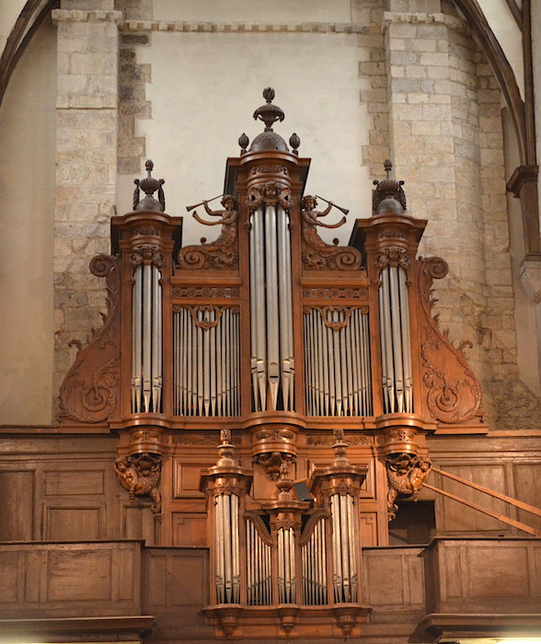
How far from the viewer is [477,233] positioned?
18750 millimetres

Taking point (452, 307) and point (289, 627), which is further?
point (452, 307)

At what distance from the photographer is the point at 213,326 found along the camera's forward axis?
16516mm

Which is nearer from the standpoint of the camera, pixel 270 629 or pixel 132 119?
pixel 270 629

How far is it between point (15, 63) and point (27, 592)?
7.71m

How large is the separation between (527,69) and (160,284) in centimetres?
578

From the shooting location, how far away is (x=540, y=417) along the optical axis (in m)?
18.0

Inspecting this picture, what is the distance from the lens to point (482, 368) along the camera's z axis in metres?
18.2

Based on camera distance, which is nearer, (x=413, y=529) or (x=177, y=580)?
(x=177, y=580)

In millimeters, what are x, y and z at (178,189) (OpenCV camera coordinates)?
(-1183, -1700, 18594)

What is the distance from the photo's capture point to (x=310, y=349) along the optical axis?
1650 cm

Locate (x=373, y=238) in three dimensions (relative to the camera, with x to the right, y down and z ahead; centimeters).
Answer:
(120, -97, 1695)

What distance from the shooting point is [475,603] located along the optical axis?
14219 mm

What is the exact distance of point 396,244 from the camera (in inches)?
664

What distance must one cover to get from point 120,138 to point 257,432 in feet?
16.2

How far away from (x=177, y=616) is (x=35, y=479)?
267cm

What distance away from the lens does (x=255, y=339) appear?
16297mm

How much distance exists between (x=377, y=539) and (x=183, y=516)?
212cm

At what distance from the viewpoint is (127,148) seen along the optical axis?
61.5ft

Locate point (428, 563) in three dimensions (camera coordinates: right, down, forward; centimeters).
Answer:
(159, 243, 1461)

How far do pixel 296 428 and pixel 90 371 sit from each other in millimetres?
2392
